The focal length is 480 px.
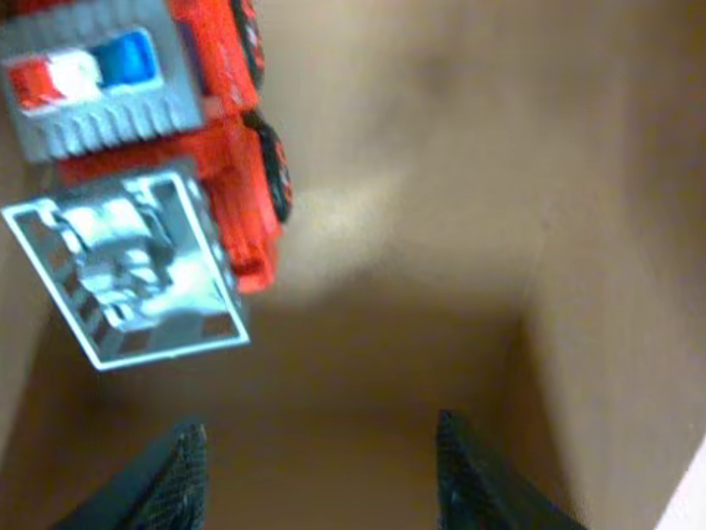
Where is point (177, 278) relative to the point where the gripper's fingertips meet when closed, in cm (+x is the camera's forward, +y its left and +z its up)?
(1.3, 3.2, 3.1)

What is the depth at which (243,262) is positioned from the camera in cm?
12.9

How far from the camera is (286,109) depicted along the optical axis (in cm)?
16.5

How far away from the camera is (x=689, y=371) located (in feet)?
0.43

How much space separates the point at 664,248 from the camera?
0.14 m

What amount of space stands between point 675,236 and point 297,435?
152mm

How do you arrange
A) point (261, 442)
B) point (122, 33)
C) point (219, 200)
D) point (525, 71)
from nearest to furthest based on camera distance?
point (122, 33)
point (219, 200)
point (525, 71)
point (261, 442)

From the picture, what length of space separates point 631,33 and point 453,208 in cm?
8.1

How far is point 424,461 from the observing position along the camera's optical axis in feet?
0.66

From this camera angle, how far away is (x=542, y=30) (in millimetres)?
166

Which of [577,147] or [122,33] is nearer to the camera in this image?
[122,33]

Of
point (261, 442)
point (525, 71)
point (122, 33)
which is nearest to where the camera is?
point (122, 33)

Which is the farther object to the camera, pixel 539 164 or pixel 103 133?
pixel 539 164

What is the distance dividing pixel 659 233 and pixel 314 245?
0.364 feet

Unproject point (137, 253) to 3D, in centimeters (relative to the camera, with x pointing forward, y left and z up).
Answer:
(9.9, 4.7, 0.2)

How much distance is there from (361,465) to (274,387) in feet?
0.16

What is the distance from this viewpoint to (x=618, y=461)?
0.500 ft

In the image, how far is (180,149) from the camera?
0.11 m

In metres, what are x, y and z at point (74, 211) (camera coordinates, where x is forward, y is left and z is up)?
(0.092, 0.057, 0.011)

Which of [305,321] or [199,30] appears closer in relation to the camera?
[199,30]

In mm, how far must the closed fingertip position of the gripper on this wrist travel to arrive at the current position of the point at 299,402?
123

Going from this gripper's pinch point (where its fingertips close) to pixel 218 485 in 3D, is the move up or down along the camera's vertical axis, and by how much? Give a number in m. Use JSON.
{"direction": "down", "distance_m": 0.048}

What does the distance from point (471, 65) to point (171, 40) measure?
110mm

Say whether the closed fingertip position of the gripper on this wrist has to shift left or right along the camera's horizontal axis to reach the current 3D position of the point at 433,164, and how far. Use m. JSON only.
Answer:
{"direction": "right", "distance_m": 0.039}

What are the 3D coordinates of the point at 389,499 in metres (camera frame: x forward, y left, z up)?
(0.181, -0.013, -0.088)

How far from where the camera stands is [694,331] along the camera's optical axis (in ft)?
0.42

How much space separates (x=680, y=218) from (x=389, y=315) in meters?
0.10
